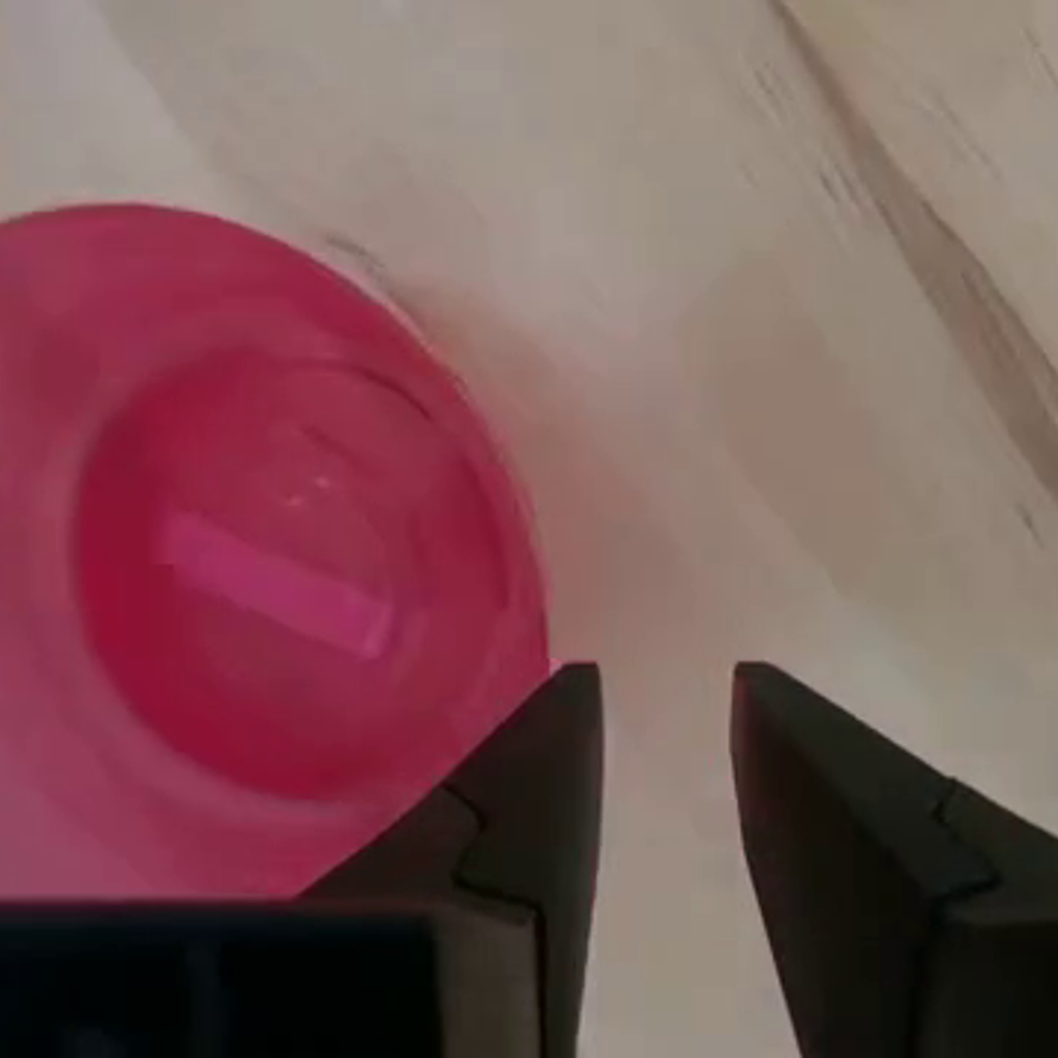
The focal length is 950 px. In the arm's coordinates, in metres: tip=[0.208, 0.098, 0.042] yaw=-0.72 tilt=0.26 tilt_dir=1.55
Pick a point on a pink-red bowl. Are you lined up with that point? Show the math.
Pink-red bowl: at (157, 559)
Where the gripper would land: (710, 585)
Gap right in the picture ≈ -0.103 m
Gap up in the picture ≈ 0.002 m
Picture right, in the arm's axes = (cos(yaw), sin(yaw)) = (cos(-0.72), sin(-0.72)) = (0.752, -0.659)
Picture up, in the arm's axes = (-sin(yaw), cos(yaw)) = (0.659, 0.752)
Move = gap right * picture right + gap up * picture up = -0.103 * (0.752, -0.659) + 0.002 * (0.659, 0.752) = (-0.076, 0.069) m
Goal = tip + move = (0.208, 0.098) + (-0.076, 0.069) = (0.132, 0.167) m
Distance to move = sqrt((-0.076)^2 + 0.069^2) = 0.103 m
Lined up (within 0.02 m)? 0.103 >= 0.02, so no
